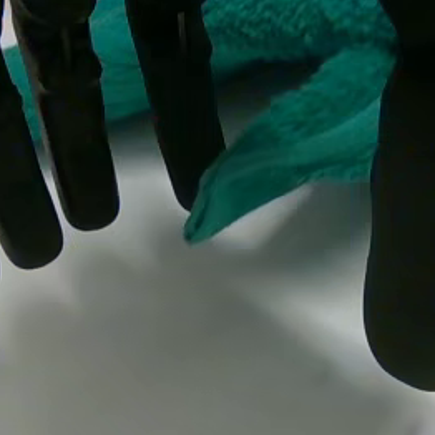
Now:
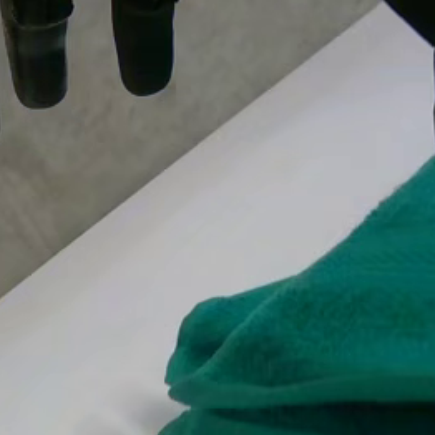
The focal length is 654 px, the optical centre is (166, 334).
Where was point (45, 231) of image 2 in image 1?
out of view
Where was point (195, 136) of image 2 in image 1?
out of view
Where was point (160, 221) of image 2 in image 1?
out of view
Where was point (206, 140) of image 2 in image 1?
out of view
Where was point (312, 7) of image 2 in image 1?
out of view
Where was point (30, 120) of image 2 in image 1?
out of view
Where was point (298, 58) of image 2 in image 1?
out of view
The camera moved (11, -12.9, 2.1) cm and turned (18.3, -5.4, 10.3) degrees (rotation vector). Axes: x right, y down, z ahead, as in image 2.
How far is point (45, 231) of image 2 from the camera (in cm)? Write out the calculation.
In image 1: out of view, so can't triangulate
Depth: about 67.2 cm
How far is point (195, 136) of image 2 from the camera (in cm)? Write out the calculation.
In image 1: out of view, so can't triangulate
Depth: about 72.5 cm
